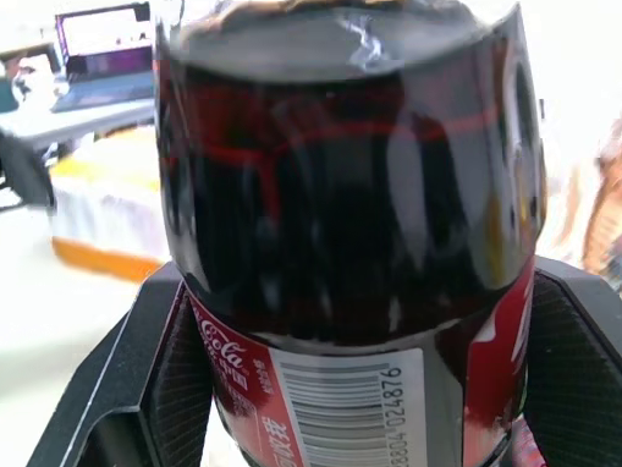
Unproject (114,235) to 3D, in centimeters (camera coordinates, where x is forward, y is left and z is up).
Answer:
(41.2, 17.3, -0.2)

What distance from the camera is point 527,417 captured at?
0.077 metres

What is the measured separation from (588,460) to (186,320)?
0.058m

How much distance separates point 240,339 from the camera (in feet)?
0.195

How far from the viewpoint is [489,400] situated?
0.214ft

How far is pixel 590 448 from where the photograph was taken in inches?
2.54

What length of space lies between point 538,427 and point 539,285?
0.022m

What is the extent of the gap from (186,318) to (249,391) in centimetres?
1.5

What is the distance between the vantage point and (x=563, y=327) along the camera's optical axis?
0.229ft

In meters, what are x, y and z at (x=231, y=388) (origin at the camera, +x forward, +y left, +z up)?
(0.065, 0.011, -0.021)

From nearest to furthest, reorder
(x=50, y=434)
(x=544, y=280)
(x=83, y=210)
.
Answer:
1. (x=50, y=434)
2. (x=544, y=280)
3. (x=83, y=210)

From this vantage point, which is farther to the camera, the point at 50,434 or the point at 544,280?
the point at 544,280

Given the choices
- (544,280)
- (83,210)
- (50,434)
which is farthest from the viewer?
(83,210)

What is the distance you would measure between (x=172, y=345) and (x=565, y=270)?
6.0cm

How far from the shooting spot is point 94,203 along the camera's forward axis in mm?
408

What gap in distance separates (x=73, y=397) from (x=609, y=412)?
0.219 ft

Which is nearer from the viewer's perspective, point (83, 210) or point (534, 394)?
point (534, 394)

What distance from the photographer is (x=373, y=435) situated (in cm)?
6.2

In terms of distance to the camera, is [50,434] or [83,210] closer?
[50,434]

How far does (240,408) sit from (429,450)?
0.086 feet

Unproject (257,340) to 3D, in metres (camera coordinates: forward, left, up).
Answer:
(0.058, 0.007, -0.013)

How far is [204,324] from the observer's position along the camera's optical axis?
63mm

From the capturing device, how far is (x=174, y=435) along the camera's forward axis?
0.206 ft
